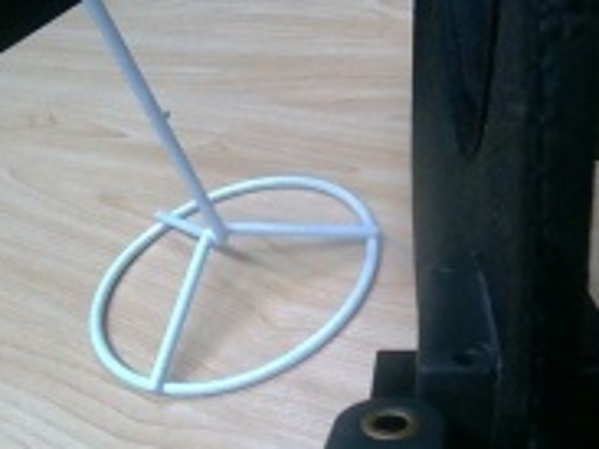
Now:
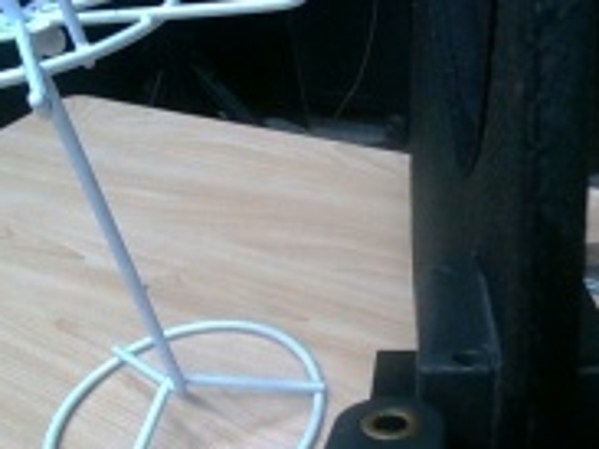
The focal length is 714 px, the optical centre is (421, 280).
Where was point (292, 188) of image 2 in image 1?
[337, 46]
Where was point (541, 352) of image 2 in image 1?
on the gripper
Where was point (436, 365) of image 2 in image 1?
on the gripper
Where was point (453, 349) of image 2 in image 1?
on the gripper
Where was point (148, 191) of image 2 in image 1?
[188, 66]
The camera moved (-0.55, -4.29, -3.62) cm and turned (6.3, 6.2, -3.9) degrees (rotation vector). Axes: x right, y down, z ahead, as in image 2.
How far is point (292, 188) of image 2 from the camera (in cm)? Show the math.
Match in image 1: (337, 46)
Lens distortion: small
Corrected for the turn = (337, 46) rotated by (-6.3, -6.2, 3.9) degrees = (274, 119)
Parallax in y = 119 - 188 = -69 px
Pixels from centre = 119 - 280 = -161 px
Depth = (focal length * move down - pixels from centre * move ahead) / parallax = (714 * (-4.29) - (-161) * (-3.62)) / (-69) = (-3063.06 - 582.82) / (-69) = -3645.88 / (-69) = 52.8 cm
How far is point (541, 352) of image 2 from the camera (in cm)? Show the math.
Match in image 1: it moves with the camera, so can't triangulate
Depth: about 6.4 cm
